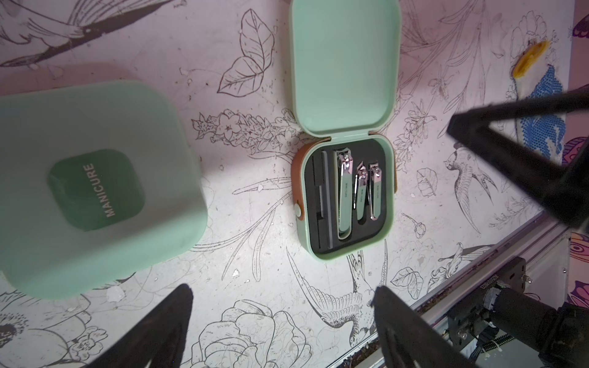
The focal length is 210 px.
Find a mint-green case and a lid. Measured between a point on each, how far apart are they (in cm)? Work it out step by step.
Mint-green case: pixel (103, 210), depth: about 12.2 cm
Lid: pixel (344, 33), depth: about 19.2 cm
Difference across the image: about 21.8 cm
Depth difference = 19.2 - 12.2 = 7.0 cm
Total distance = sqrt(difference across the image^2 + depth difference^2) = sqrt(21.8^2 + 7.0^2) = 22.9 cm
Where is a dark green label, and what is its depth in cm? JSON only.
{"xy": [93, 182], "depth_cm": 11.9}
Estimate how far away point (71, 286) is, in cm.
12.1
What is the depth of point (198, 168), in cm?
16.3
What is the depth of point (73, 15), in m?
0.126
